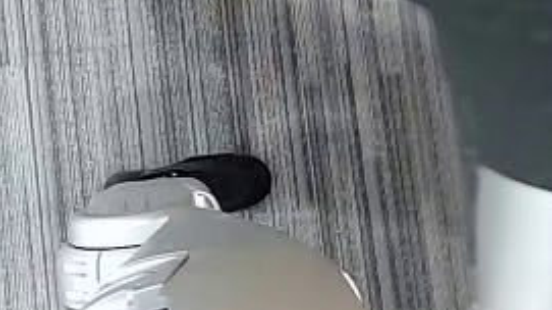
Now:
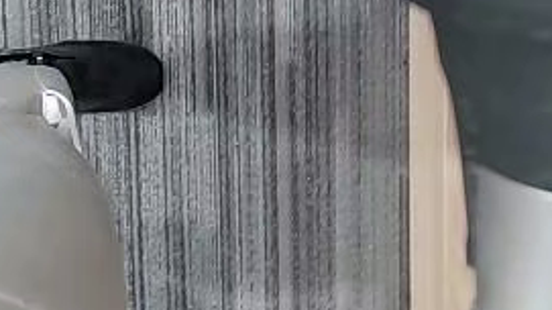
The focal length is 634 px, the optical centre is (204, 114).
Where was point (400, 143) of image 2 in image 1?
hidden
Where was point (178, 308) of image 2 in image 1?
out of view
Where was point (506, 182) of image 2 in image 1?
on the gripper
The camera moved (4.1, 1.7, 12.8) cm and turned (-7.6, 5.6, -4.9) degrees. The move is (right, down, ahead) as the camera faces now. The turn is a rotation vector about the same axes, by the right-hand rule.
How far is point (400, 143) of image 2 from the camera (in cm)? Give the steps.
Match in image 1: hidden, so can't triangulate
Estimated depth ~ 64.4 cm
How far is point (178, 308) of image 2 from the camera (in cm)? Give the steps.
Match in image 1: out of view, so can't triangulate
Estimated depth ~ 61.6 cm
